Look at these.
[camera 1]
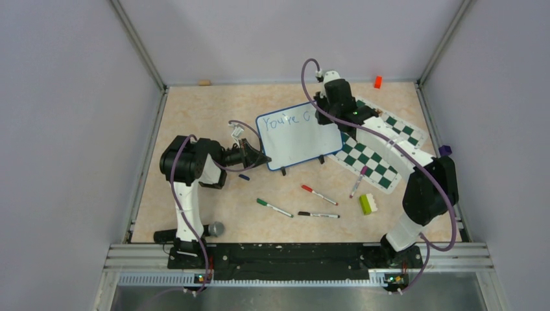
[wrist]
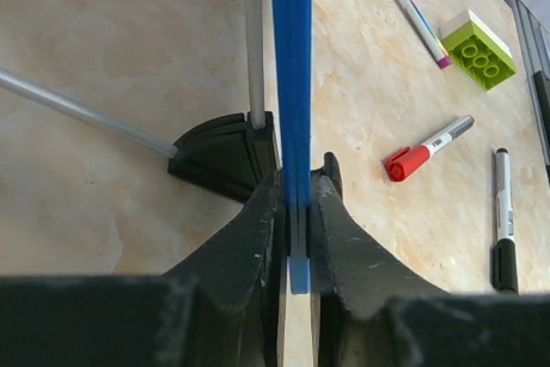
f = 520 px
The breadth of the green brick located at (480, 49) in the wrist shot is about 41 millimetres.
